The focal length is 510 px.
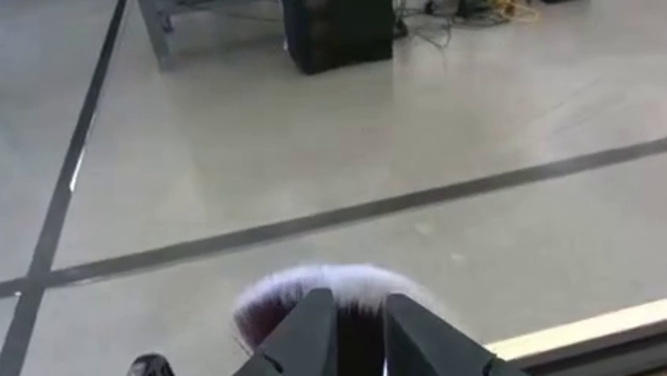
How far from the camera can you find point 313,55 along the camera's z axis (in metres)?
2.36

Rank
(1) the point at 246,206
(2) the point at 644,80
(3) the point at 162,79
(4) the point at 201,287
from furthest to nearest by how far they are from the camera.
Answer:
(3) the point at 162,79 > (2) the point at 644,80 > (1) the point at 246,206 > (4) the point at 201,287

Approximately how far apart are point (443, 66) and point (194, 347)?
168.1 cm

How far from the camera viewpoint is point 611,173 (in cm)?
166.6

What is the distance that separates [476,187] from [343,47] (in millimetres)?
1044

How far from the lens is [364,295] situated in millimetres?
148

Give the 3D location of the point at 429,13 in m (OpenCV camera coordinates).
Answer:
(0.520, -0.942, 2.837)

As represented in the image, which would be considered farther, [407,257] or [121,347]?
[407,257]

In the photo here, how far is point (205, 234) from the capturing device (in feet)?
5.24

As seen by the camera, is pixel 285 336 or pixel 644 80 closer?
pixel 285 336

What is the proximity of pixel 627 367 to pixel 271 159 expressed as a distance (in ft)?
5.60

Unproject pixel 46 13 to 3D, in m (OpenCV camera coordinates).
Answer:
(-1.976, -1.196, 3.495)

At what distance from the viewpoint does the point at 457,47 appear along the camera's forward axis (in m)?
2.48

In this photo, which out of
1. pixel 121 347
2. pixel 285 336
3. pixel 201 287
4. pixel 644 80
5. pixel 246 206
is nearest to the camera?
pixel 285 336

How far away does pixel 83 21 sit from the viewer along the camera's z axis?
10.877 ft

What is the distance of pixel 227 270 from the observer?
146.2 cm

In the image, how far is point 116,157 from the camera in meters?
1.99

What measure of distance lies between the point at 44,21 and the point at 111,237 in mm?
2483

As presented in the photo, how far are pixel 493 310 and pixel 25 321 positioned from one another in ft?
4.17

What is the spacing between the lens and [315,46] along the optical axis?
7.659 feet

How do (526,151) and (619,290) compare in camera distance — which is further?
(526,151)

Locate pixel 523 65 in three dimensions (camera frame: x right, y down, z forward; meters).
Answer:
(0.837, -0.538, 2.298)

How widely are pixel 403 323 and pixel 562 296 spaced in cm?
136.6
